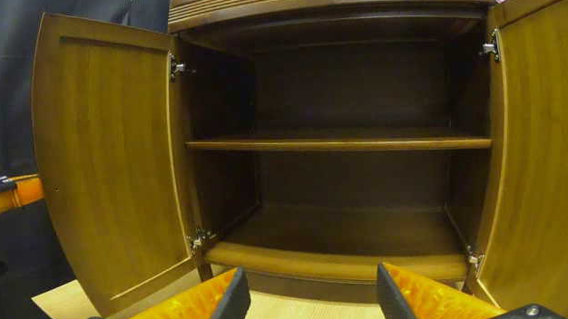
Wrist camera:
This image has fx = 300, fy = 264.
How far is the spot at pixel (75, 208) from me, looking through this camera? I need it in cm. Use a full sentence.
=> The spot at pixel (75, 208) appears at a camera distance of 34.4 cm.
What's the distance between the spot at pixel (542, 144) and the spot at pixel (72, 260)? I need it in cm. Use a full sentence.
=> A straight line from the spot at pixel (542, 144) to the spot at pixel (72, 260) would be 65.2 cm long.
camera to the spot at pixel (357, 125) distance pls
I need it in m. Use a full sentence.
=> The distance between the lens and the spot at pixel (357, 125) is 0.823 m.
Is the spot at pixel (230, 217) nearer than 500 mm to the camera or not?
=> No
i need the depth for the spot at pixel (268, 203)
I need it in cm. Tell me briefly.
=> The depth of the spot at pixel (268, 203) is 97.9 cm.
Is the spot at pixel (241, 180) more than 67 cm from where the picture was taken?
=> Yes
